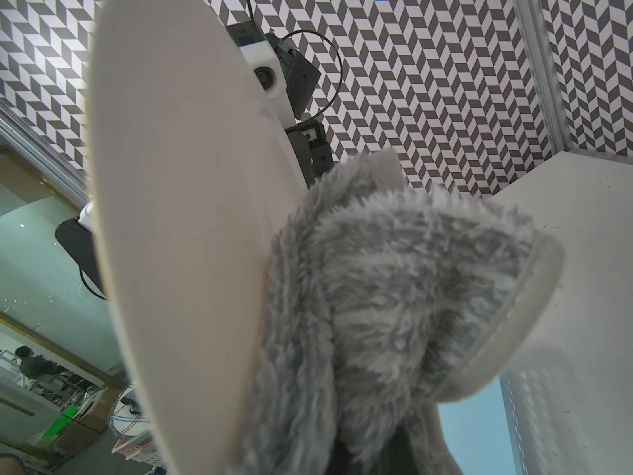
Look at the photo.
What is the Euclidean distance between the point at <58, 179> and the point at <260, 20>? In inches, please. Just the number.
21.4
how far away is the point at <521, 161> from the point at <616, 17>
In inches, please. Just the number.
11.8
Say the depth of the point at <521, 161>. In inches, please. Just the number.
25.5
